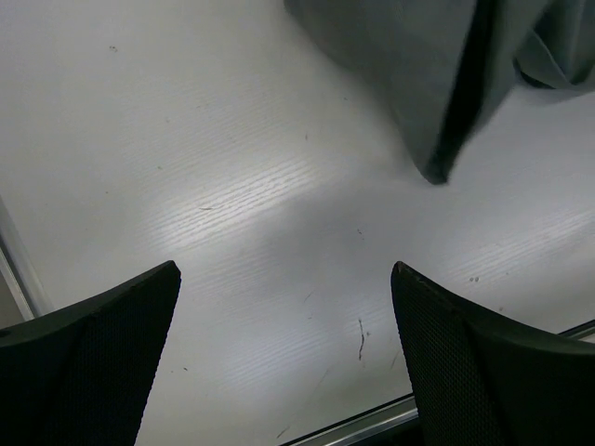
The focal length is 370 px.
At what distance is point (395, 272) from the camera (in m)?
0.141

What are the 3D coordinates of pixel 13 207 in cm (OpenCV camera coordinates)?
(-26.8, -1.8, 34.0)

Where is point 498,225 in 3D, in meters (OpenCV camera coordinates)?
(0.192, -0.001, 0.347)

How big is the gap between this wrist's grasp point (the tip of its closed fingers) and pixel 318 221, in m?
0.198

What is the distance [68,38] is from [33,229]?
0.180 m

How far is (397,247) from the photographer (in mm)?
347

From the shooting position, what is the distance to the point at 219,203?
342mm

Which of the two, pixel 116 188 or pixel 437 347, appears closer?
pixel 437 347

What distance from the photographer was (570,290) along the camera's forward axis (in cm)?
35.2

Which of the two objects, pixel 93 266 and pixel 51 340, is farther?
pixel 93 266

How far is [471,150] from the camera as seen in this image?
34.0cm

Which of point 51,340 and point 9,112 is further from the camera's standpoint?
point 9,112

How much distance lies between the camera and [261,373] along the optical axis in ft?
1.163

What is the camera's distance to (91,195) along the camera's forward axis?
340mm

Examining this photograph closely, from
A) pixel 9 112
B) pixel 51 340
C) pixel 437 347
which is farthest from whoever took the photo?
pixel 9 112

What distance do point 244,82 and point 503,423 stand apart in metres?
0.328

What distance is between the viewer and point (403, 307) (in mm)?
128

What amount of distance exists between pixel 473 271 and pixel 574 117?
17.3 cm

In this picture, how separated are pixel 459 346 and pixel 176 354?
0.324 meters

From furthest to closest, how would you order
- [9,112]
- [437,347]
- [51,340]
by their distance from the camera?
[9,112] → [437,347] → [51,340]

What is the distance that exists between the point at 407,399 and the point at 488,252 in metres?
0.165

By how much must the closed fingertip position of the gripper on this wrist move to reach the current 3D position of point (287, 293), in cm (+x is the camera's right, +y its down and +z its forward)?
(-0.3, 4.7, 20.0)

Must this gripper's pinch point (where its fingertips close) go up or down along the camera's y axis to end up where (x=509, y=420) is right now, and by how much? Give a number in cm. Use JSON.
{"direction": "down", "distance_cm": 1.9}

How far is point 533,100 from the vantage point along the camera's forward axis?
0.339m

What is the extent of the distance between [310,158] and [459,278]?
18.3 cm

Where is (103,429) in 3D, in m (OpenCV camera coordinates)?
(-0.049, 0.052, 0.092)

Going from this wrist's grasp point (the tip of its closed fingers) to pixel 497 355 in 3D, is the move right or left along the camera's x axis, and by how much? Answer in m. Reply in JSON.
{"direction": "right", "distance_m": 0.044}
